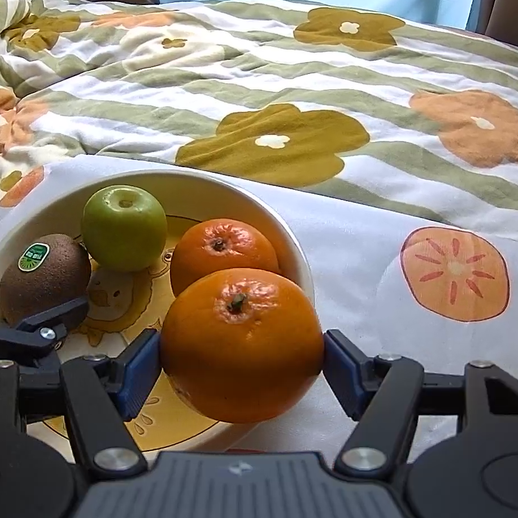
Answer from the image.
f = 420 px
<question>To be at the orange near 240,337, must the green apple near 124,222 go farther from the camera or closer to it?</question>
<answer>closer</answer>
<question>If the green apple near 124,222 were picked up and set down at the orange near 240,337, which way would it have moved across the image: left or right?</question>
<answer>right</answer>
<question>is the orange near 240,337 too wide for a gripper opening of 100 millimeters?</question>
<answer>no</answer>
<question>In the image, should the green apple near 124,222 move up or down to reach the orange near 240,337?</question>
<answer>down</answer>
